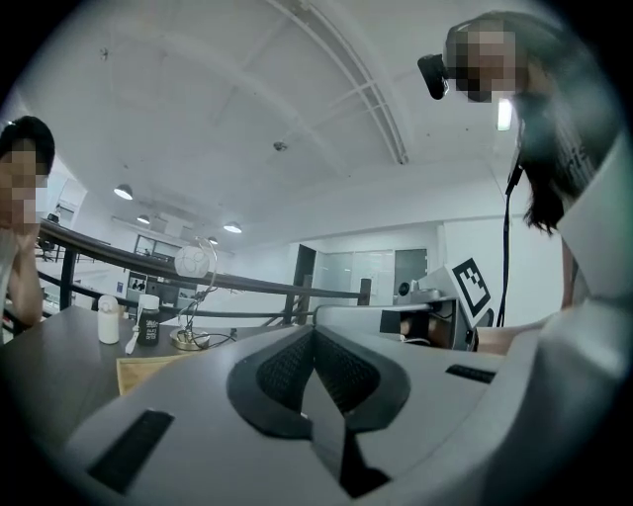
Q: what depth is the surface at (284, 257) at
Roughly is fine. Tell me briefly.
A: Maybe 4.7 m.
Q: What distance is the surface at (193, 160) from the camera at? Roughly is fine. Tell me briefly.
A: I'd estimate 2.7 m.
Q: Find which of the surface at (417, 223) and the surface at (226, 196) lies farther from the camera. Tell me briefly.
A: The surface at (226, 196) is the more distant one.
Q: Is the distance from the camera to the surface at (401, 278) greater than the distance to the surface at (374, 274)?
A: No
